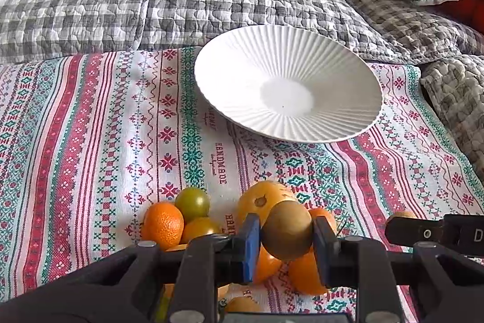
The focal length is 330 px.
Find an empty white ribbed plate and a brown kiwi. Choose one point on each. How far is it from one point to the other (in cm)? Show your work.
Empty white ribbed plate: pixel (251, 64), depth ≈ 39.5 cm
Brown kiwi: pixel (288, 232), depth ≈ 13.4 cm
Gap in the image plane ≈ 14.1 cm
Depth gap = 39.5 − 13.4 = 26.1 cm
Distance = √(gap in the image plane² + depth gap²) = √(14.1² + 26.1²) = 29.7 cm
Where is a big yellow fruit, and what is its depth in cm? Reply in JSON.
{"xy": [263, 197], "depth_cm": 25.3}
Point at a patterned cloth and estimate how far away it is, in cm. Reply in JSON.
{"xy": [51, 153], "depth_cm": 25.9}
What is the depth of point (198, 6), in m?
0.408
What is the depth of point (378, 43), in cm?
46.0
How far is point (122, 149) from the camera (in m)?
0.282
